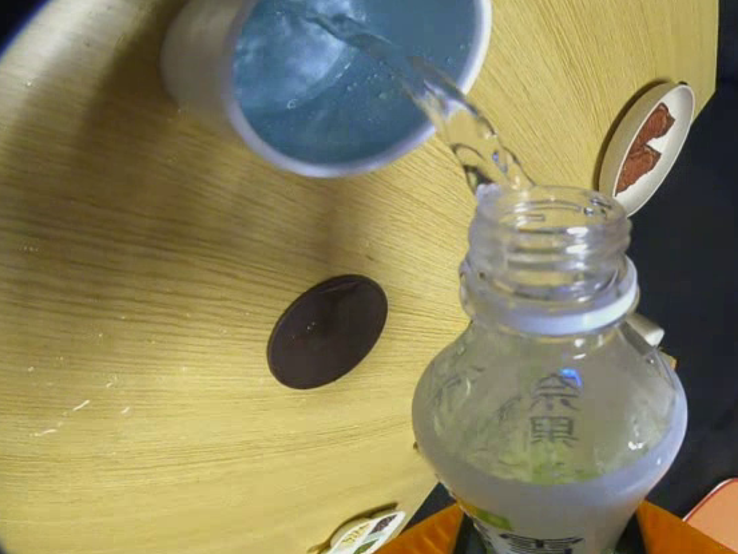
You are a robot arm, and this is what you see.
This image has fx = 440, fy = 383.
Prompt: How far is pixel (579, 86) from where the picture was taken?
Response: 0.307 m.

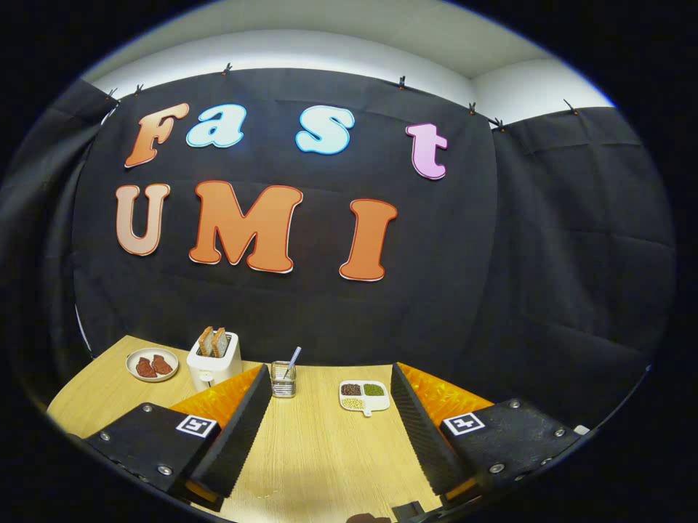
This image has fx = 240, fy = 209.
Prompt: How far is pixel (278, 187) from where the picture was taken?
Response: 0.660 m.

